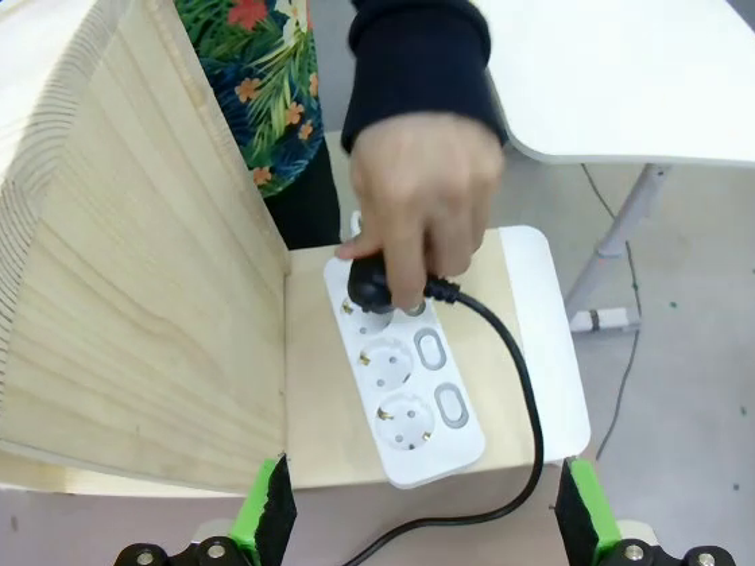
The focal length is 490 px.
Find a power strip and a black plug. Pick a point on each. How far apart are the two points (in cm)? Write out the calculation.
Power strip: at (407, 383), depth ≈ 32.4 cm
Black plug: at (372, 286), depth ≈ 27.1 cm
Difference in the image plane ≈ 6.2 cm
Depth difference = 32.4 - 27.1 = 5.3 cm
Straight-line distance = √(difference in the image plane² + depth difference²) = √(6.2² + 5.3²) = 8.2 cm
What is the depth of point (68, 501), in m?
0.385
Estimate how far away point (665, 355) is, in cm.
133.7
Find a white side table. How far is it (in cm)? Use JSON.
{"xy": [674, 80], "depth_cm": 57.6}
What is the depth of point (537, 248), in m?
0.400
